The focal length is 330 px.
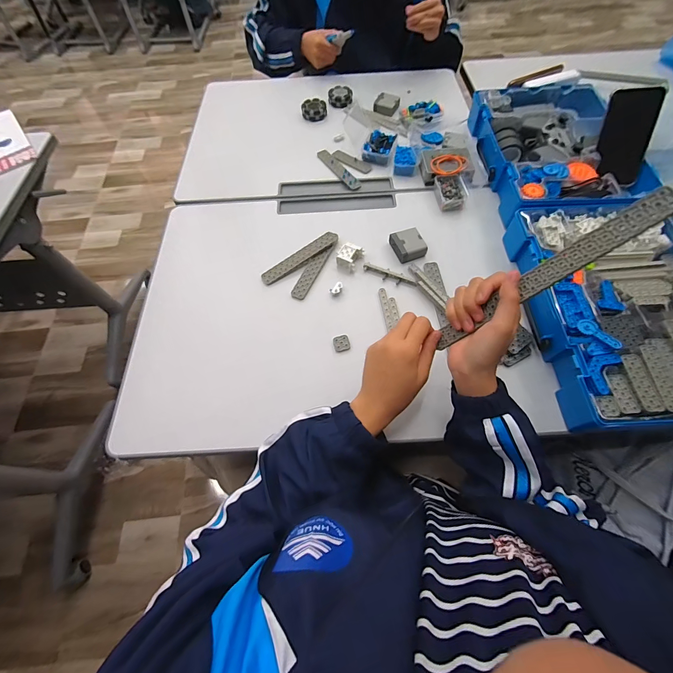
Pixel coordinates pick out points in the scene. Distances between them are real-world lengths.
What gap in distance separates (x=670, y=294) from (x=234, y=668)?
2.113ft

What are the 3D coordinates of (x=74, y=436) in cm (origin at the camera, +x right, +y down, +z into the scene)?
(-89.5, 34.1, 115.4)

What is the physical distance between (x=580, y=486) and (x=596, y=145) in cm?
65.0

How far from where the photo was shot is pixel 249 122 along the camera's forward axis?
2.646ft

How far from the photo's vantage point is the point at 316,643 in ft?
0.571

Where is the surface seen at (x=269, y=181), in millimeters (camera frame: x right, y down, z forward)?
(-144, -339, 705)

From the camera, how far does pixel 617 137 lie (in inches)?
23.15

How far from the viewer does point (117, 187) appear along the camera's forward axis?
5.226 ft

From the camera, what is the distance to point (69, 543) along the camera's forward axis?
870 mm

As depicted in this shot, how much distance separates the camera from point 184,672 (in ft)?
0.611

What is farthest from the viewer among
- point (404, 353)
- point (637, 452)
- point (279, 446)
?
point (637, 452)

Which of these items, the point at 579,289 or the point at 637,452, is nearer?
the point at 579,289

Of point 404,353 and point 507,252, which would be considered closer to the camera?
point 404,353

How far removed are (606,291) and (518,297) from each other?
27.8cm

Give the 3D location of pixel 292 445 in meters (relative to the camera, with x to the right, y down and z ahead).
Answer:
(-0.055, 0.137, 0.420)

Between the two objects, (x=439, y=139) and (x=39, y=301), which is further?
(x=39, y=301)

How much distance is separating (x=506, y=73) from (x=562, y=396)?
85.8 centimetres

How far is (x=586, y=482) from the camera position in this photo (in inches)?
23.22

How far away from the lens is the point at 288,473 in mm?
406

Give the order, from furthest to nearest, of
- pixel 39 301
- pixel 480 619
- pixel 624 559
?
pixel 39 301
pixel 624 559
pixel 480 619

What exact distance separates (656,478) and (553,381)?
263mm

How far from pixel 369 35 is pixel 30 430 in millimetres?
1615

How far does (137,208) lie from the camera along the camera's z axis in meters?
1.598
